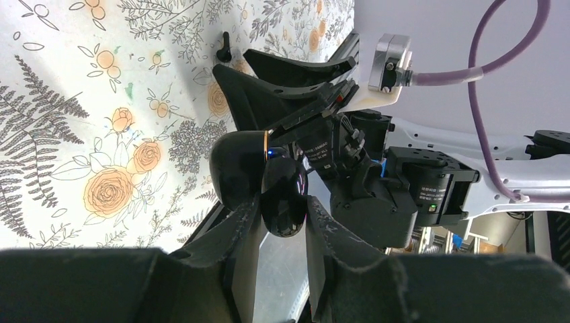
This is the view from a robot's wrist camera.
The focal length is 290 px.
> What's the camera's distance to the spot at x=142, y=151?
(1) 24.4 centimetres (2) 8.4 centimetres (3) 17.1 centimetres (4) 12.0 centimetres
1
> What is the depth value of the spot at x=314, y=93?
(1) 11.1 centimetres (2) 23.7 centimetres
2
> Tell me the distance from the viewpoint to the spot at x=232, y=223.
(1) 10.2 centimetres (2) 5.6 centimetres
1
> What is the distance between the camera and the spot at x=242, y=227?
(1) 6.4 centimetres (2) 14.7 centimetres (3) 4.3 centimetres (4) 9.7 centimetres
4
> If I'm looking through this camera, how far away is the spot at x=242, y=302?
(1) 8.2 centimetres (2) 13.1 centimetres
1
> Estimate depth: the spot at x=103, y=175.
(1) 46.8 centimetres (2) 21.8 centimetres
2
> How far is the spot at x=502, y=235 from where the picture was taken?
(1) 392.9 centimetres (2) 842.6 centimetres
1
